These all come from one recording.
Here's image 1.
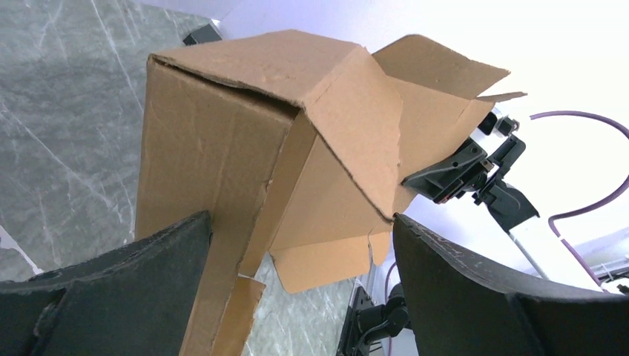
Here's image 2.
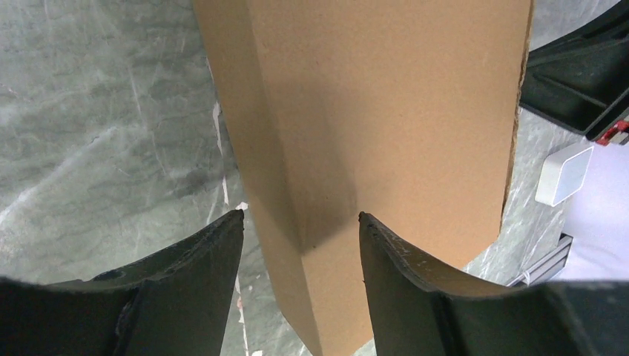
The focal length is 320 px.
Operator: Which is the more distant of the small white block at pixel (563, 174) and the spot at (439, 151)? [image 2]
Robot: The small white block at pixel (563, 174).
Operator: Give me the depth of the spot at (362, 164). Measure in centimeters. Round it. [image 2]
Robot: 15 centimetres.
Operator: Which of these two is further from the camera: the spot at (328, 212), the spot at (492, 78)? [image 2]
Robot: The spot at (492, 78).
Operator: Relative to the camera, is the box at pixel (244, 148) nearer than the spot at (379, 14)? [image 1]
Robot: Yes.
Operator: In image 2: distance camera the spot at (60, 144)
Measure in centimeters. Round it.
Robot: 14 centimetres.
